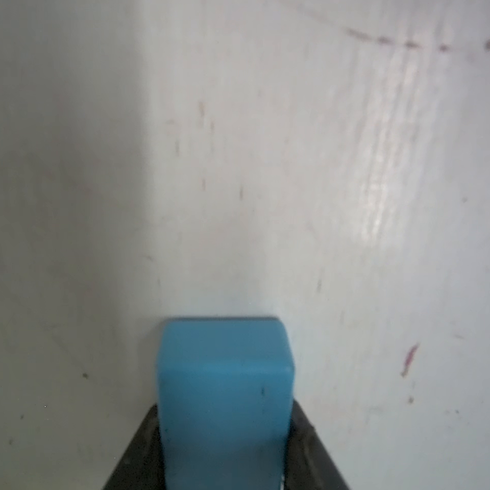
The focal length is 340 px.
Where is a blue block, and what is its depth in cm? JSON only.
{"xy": [223, 361], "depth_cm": 7.0}
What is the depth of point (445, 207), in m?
0.071
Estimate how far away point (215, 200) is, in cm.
7.0
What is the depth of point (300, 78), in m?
0.061
